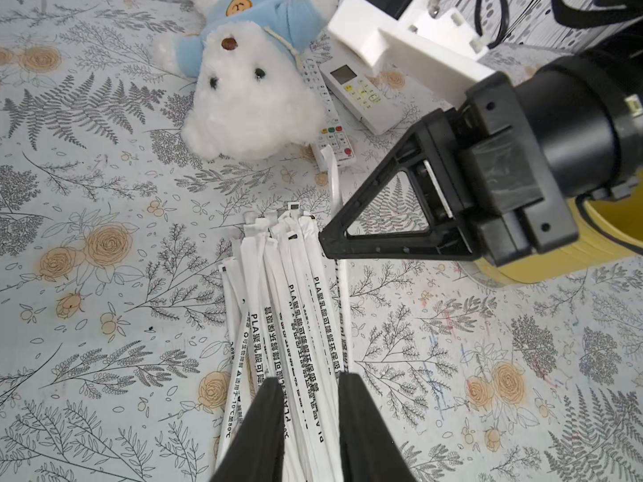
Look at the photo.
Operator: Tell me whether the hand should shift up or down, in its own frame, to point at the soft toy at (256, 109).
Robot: up
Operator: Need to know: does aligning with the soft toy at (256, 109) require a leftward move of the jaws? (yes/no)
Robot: yes
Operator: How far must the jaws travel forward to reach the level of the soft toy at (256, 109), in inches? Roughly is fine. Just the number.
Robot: 9
